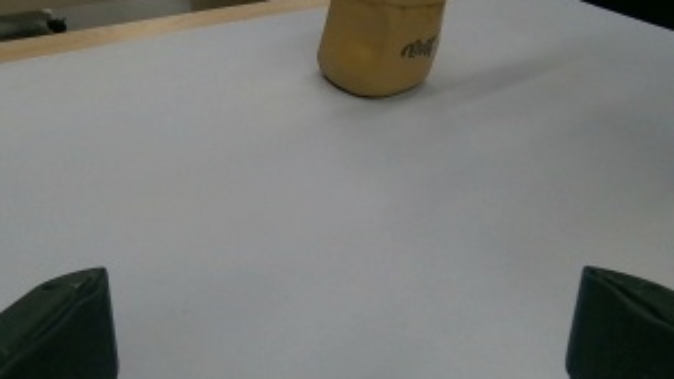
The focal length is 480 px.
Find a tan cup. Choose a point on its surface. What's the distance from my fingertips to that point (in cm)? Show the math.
Where the fingertips would meet: pixel (332, 289), depth ~ 11.4 cm
Tan cup: pixel (382, 23), depth ~ 29.9 cm
Forward = object depth - fingertip depth = 29.9 - 11.4 = 18.5 cm
Right of the fingertips ~ 4.7 cm
Down from the fingertips ~ -15.3 cm
Straight-line distance = sqrt(forward**2 + right**2 + down**2) = sqrt(18.5**2 + 4.7**2 + (-15.3)**2) = 24.5 cm
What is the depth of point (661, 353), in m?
0.070
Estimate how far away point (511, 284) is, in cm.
21.1
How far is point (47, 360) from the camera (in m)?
0.070
